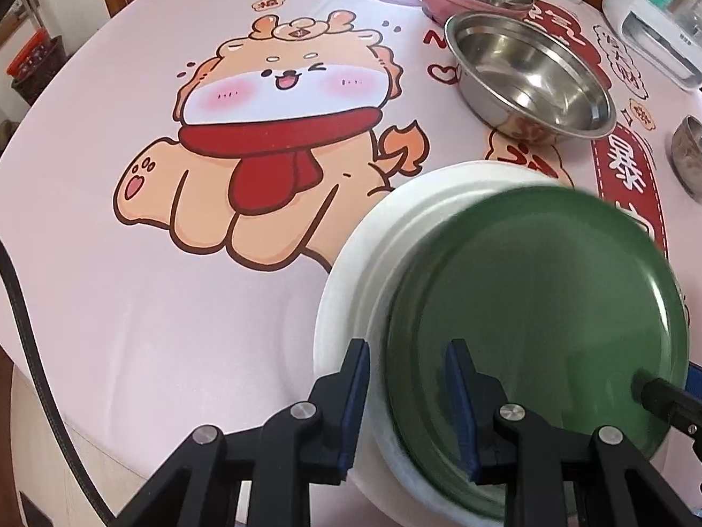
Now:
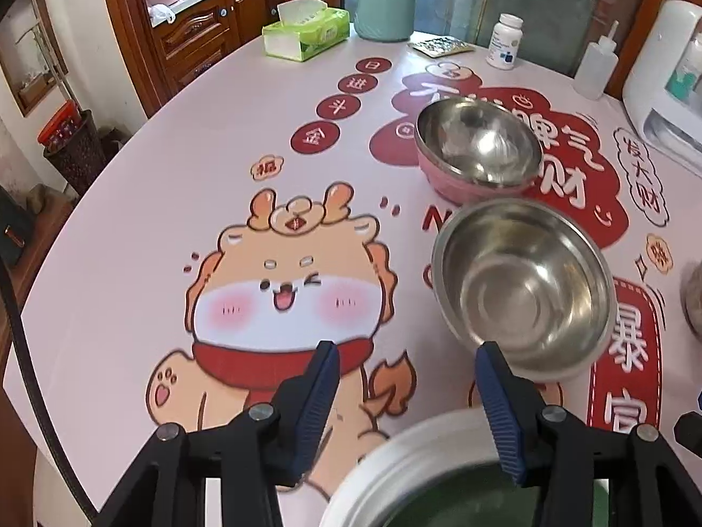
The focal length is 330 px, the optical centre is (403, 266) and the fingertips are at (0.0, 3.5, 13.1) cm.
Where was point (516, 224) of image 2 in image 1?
[514, 41]
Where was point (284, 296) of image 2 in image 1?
[287, 79]
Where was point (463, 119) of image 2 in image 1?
out of view
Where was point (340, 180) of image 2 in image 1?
[342, 9]
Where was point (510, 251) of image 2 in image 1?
[509, 63]
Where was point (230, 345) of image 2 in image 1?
[223, 122]
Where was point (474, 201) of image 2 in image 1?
[477, 11]
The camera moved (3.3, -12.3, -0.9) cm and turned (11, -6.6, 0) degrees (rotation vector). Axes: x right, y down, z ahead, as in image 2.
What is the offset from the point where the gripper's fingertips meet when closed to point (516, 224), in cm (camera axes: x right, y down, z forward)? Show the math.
Match in image 1: (514, 41)
Lens distortion: too large to triangulate
Estimated depth: about 26.7 cm
Right of the camera: about 9.6 cm
Down from the camera: about -3.6 cm
Offset = (right, down, depth) - fingertips = (9.6, -3.6, 26.7) - (0.0, 3.5, 13.1) = (9.6, -7.1, 13.6) cm
Between the fingers? no
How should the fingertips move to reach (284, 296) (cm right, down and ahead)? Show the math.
Match in image 1: (287, 79)
Lens distortion: too large to triangulate
Estimated depth: about 25.2 cm
Right of the camera: about -9.5 cm
Down from the camera: about 2.4 cm
Offset = (right, down, depth) - fingertips = (-9.5, 2.4, 25.2) - (0.0, 3.5, 13.1) = (-9.5, -1.1, 12.1) cm
Between the fingers? no
